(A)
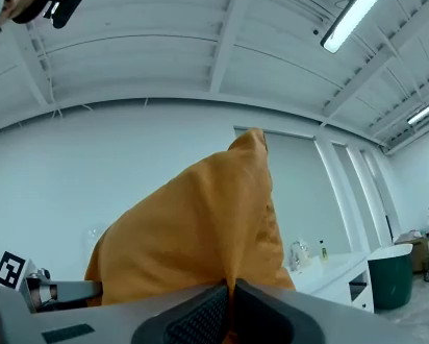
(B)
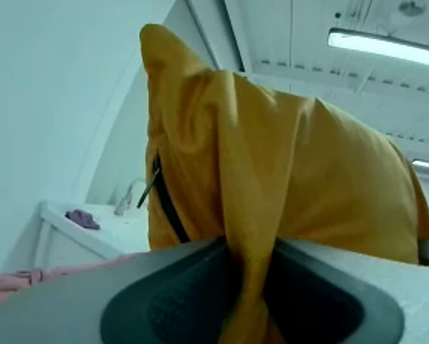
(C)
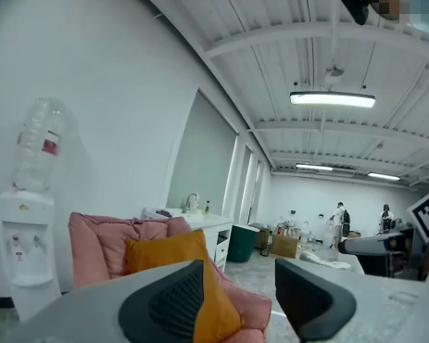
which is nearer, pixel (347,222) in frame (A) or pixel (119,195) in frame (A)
pixel (119,195) in frame (A)
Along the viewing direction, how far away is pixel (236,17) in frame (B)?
about 1.89 m
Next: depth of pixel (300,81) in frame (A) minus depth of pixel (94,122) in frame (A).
about 0.40 m
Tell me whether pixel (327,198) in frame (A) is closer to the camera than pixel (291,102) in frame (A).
yes
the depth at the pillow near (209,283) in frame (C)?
about 0.49 m
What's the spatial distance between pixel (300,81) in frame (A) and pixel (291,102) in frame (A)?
about 0.35 m
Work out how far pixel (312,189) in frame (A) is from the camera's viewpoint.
about 1.89 m
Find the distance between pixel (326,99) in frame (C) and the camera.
about 1.44 m
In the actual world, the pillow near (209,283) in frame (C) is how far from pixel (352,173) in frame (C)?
about 5.24 m
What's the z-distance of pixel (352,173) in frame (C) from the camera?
about 3.22 m
